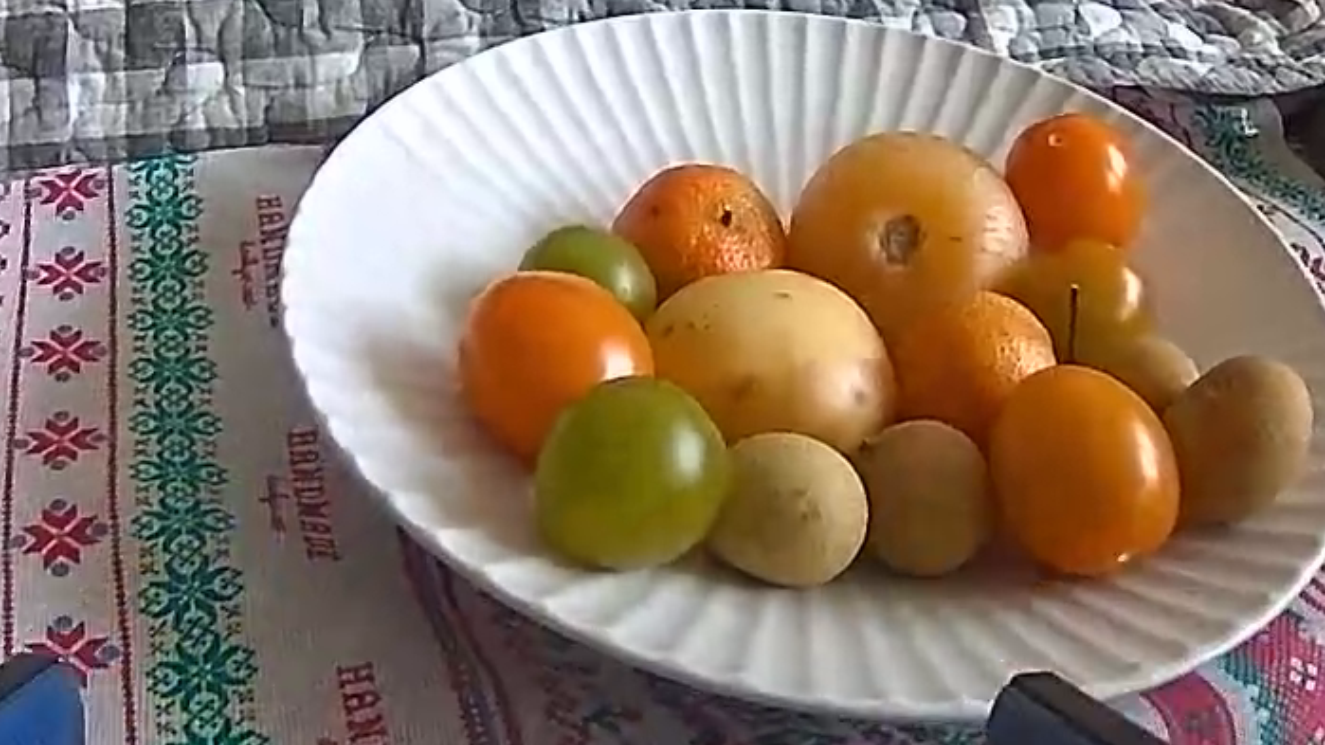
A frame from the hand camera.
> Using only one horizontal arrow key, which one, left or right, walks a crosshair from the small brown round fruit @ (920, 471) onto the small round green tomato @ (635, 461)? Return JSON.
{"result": "left"}
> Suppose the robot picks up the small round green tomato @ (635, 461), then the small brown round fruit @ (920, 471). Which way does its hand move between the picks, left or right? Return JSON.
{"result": "right"}
